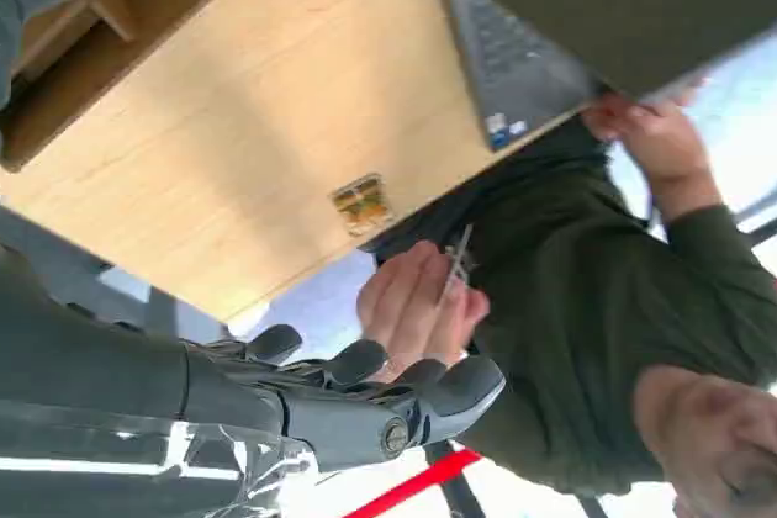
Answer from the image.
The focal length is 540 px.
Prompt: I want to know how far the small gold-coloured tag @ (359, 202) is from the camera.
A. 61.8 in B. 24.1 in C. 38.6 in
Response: B. 24.1 in

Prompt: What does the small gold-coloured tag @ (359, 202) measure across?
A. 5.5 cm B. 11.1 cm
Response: A. 5.5 cm

